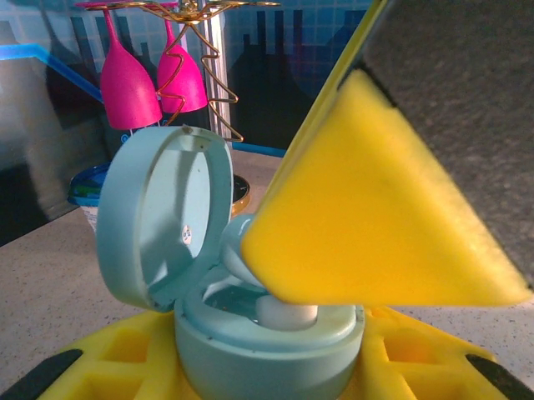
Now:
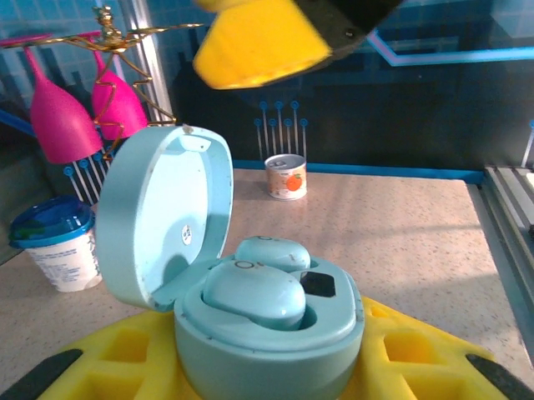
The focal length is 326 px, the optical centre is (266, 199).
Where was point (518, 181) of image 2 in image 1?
out of view
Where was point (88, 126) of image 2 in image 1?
[151, 96]
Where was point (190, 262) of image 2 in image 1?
moved
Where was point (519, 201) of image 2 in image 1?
out of view
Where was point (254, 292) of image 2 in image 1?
moved
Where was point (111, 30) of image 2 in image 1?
[188, 1]
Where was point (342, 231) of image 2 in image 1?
hidden
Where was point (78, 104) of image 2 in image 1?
[145, 74]
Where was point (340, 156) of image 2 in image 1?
hidden
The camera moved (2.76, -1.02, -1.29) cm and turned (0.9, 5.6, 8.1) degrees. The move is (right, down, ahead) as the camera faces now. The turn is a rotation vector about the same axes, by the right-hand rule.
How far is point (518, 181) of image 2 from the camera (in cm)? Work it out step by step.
Same point in image 1: out of view, so can't triangulate
Estimated depth ≈ 57.4 cm
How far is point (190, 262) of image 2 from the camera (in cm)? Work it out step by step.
Same point in image 1: it moved, so can't triangulate
Estimated depth ≈ 9.6 cm
